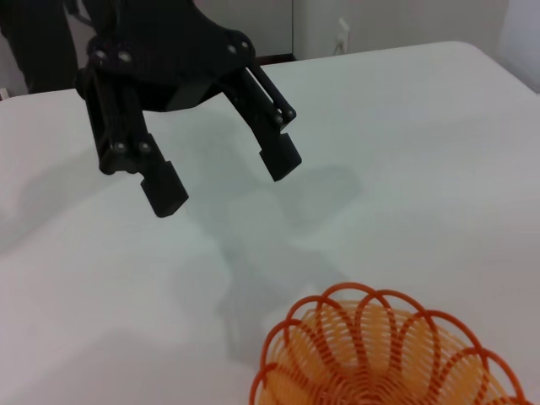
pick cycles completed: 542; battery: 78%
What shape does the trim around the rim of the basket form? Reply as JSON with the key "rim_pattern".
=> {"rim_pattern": "overlapping loops"}
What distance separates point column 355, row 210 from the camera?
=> 0.436m
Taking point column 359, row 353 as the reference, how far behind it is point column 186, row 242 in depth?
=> 0.115m
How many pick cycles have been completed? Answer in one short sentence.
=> 542 pick cycles have been completed.
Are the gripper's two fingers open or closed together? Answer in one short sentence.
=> The gripper's two fingers are open, with a gap between them.
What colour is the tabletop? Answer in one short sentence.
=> The tabletop is white.
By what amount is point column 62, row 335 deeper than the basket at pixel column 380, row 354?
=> 0.054m
